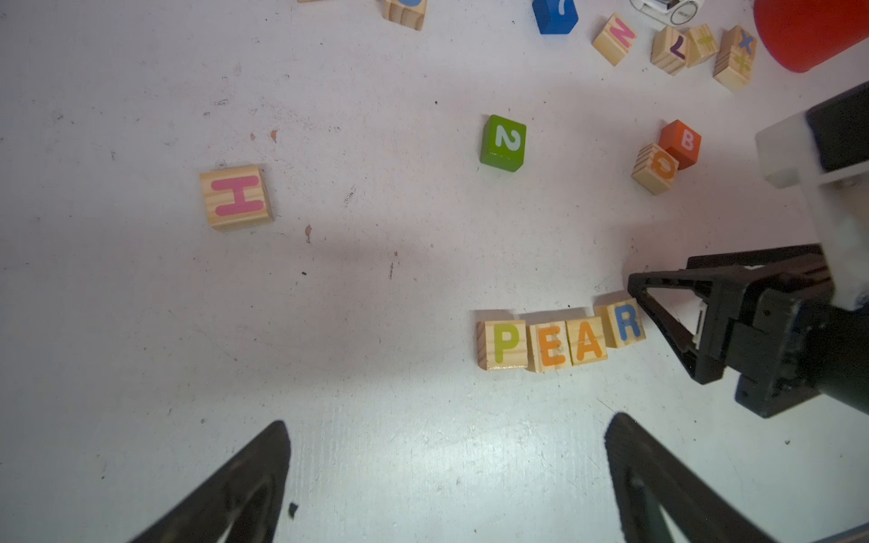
[request] From the camera's view, a person staring at the green painted cube @ x=502, y=153 hears 'look at the block @ x=233, y=189'. Which way do they turn, right or left?
[reply] left
[request] To slide the block @ x=233, y=189 horizontally in the image until it touches the green painted cube @ x=502, y=153, which way does the block @ x=233, y=189 move, right or left?
[reply] right
